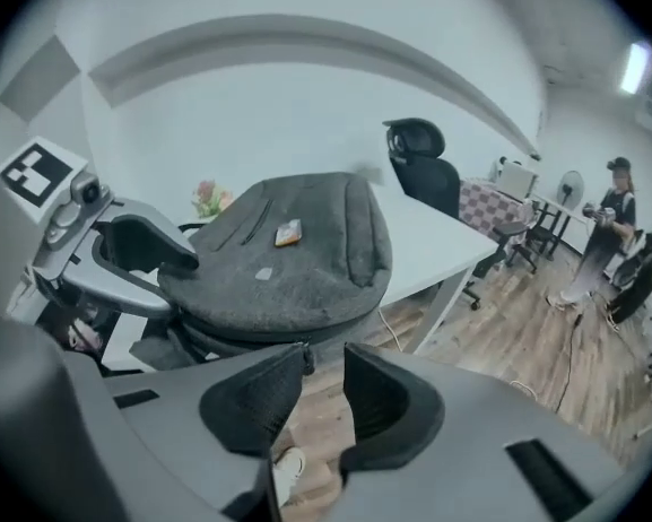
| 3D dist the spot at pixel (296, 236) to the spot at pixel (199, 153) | 71.6 centimeters |
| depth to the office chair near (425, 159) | 52.8 centimeters |
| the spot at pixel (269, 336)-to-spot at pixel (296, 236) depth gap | 13.5 centimeters |
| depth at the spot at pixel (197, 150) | 54.7 centimeters |
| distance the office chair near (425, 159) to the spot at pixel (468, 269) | 42.8 centimeters |
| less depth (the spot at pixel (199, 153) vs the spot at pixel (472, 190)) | the spot at pixel (199, 153) |
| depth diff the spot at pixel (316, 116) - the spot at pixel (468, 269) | 28.3 centimeters |
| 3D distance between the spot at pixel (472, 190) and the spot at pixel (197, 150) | 192.2 centimeters |
